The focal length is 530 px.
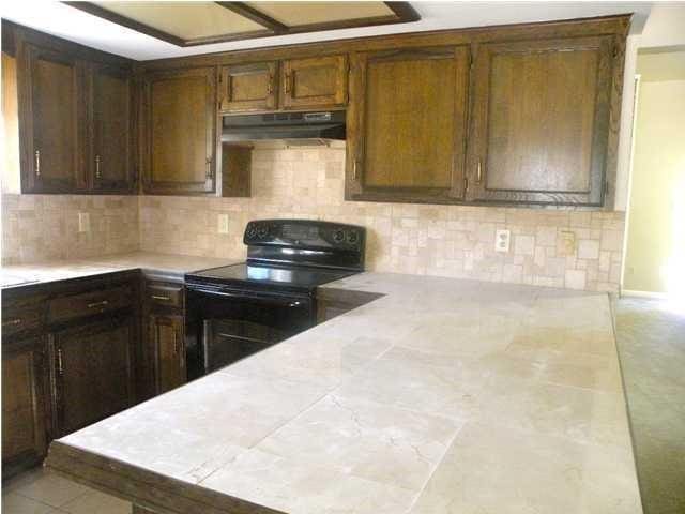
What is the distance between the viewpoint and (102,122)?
3.03m

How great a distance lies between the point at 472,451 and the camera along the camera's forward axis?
3.02 ft

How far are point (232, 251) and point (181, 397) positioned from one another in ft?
7.36

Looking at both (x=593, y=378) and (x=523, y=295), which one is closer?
(x=593, y=378)

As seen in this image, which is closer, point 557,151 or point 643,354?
point 557,151

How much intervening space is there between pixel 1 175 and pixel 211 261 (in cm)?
114

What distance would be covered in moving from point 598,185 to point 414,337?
1190 millimetres

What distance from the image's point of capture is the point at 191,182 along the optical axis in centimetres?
310

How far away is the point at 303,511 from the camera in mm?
739

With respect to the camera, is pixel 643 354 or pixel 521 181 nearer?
pixel 521 181

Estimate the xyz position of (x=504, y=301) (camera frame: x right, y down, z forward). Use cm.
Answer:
(69, 19, 224)

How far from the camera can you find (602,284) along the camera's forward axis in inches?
98.3

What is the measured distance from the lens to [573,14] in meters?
2.17

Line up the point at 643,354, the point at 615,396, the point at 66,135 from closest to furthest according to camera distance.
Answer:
the point at 615,396, the point at 66,135, the point at 643,354

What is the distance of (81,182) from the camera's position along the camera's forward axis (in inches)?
114

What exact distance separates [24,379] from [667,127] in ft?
23.0

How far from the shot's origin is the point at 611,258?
8.12 ft

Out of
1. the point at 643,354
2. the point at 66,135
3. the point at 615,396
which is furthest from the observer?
the point at 643,354

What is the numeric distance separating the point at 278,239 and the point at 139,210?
1.14m

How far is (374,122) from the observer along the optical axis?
261cm

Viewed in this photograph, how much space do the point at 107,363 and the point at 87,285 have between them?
456 mm

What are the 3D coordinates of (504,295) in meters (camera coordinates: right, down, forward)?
(0.73, 0.17, 2.37)

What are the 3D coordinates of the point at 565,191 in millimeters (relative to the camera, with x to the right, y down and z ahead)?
(968, -286, 2297)
